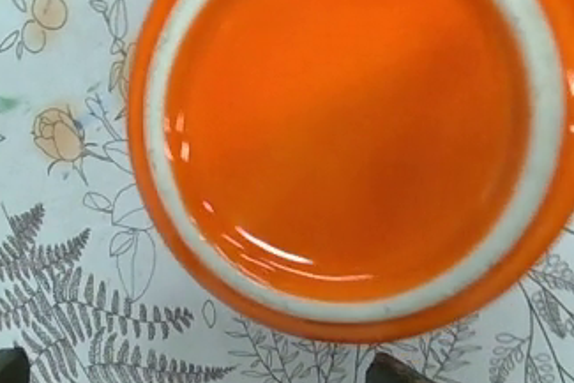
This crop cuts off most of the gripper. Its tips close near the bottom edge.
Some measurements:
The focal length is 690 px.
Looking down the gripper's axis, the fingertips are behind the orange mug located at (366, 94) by 1.8 centimetres.
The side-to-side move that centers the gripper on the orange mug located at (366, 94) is 3.0 centimetres to the right.
